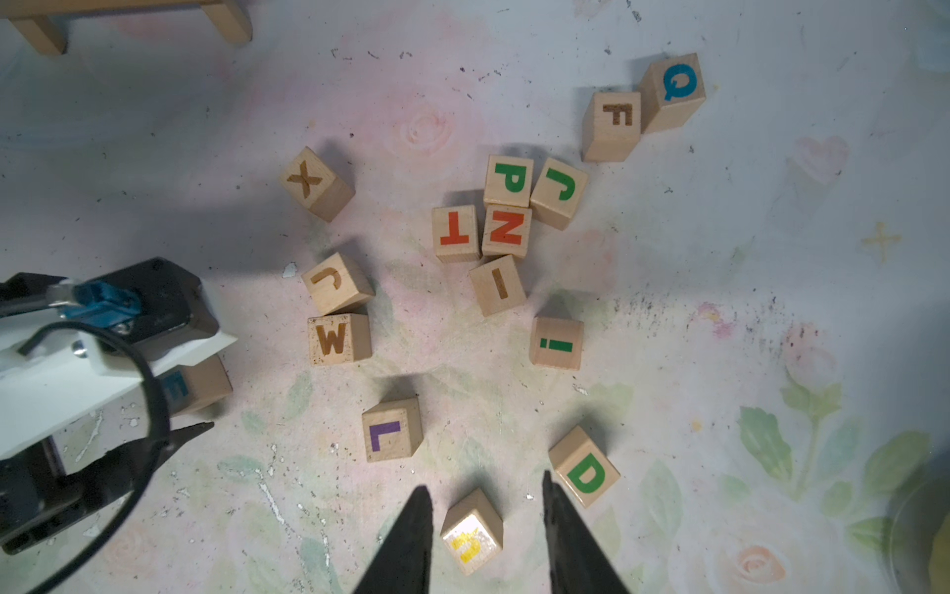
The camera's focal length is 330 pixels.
What three-part shift, in the hand's frame, reaches the yellow-lettered cube at 471,532? -> left by 6 mm, down by 124 mm, forward by 65 mm
